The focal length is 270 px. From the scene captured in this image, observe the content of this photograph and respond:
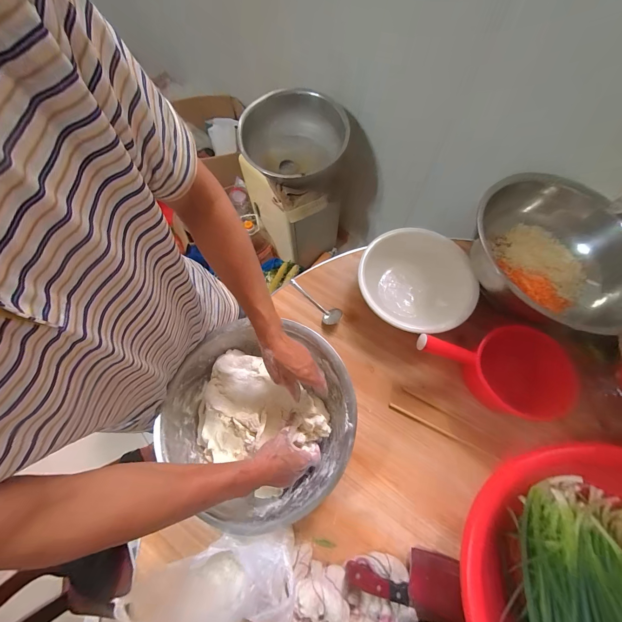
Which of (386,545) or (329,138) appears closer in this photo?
(386,545)

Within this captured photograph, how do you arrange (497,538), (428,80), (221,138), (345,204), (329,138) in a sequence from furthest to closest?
(221,138) > (345,204) > (329,138) > (497,538) > (428,80)

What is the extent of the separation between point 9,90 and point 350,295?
612 millimetres

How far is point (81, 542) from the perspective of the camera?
28.3 centimetres

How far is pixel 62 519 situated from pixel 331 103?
3.929 feet

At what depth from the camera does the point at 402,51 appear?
347 millimetres

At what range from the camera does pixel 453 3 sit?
244 mm

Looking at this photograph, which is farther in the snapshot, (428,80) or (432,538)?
(432,538)

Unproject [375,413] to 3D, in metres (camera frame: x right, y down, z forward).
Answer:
(0.144, 0.229, 0.595)

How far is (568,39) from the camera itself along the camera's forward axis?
33.0 centimetres

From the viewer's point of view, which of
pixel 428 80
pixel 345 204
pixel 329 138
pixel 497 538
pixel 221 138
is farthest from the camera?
pixel 221 138

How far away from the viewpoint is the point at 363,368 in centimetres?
63.7

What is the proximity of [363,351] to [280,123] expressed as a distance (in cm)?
95.4

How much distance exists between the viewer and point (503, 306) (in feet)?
2.03

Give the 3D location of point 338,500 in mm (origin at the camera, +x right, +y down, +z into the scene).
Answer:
(56, 381, 538)

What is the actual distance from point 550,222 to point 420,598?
32.69 inches

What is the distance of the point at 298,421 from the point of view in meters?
0.55

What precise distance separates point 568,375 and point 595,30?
53.6cm

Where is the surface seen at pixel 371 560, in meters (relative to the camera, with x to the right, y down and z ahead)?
(0.110, 0.456, 0.488)

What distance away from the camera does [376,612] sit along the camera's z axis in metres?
0.46

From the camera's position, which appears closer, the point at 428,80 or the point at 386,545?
the point at 428,80

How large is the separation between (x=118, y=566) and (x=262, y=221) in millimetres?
1336

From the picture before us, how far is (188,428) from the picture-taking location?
0.55 metres
